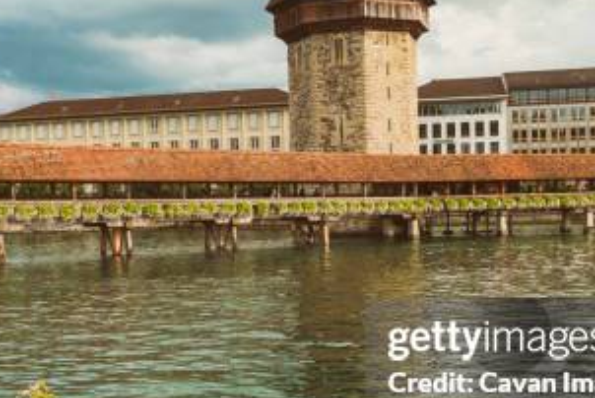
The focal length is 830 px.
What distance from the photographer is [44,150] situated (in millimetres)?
36742

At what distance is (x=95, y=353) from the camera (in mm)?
14216

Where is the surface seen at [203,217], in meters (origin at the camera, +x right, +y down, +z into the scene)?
(-4.34, 0.87, 38.29)

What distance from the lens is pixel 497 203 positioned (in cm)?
4802

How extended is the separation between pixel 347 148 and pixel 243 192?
12049 millimetres

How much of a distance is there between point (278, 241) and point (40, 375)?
3721 centimetres

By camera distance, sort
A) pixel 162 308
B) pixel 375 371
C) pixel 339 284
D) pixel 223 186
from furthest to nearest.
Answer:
pixel 223 186, pixel 339 284, pixel 162 308, pixel 375 371

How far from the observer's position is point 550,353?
48.9 ft

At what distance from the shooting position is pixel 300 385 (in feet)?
37.7

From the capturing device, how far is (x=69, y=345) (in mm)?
15073

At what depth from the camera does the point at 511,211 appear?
2061 inches

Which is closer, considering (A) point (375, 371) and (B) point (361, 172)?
(A) point (375, 371)

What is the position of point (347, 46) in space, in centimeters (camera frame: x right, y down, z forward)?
(311, -956, 5271)

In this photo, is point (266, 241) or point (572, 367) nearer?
point (572, 367)

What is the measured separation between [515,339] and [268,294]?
828 centimetres

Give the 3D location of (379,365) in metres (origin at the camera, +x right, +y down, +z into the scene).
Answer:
(1.24, 2.55, 12.71)

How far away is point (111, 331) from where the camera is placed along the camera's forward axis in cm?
1651

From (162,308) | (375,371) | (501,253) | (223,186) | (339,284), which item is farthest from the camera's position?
(223,186)

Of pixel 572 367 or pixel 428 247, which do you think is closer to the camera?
pixel 572 367

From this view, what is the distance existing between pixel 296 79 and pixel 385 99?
20.7 feet

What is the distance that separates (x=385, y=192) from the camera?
48281 mm

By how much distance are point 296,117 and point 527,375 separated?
44.0 meters

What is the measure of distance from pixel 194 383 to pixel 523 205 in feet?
130
